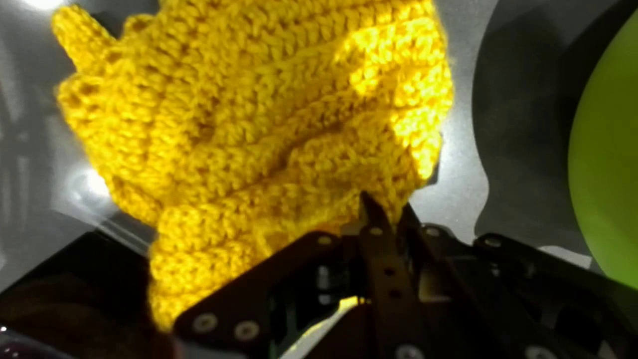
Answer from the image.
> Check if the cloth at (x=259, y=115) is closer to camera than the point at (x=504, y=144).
yes
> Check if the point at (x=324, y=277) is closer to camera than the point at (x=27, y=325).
yes
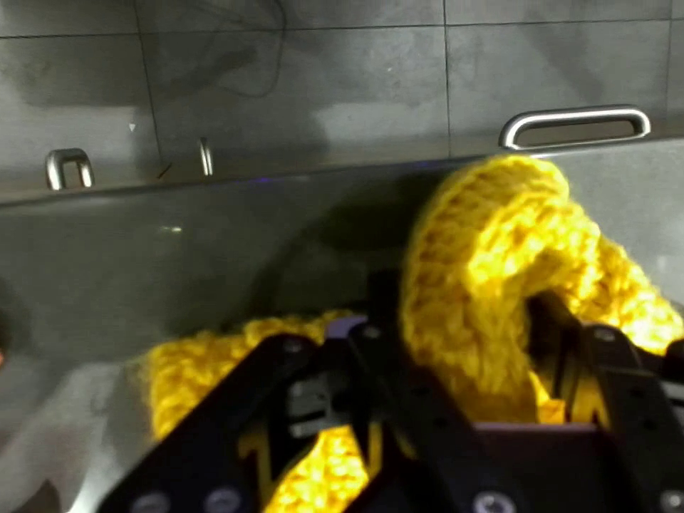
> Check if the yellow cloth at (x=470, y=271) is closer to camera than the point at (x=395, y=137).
yes
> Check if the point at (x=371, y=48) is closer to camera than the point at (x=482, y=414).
no
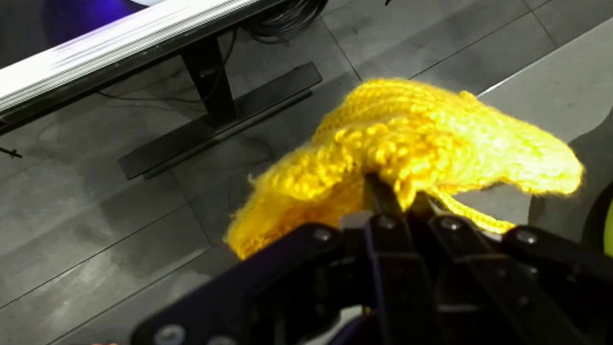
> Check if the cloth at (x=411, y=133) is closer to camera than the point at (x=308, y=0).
yes
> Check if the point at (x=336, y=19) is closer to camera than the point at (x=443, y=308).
no
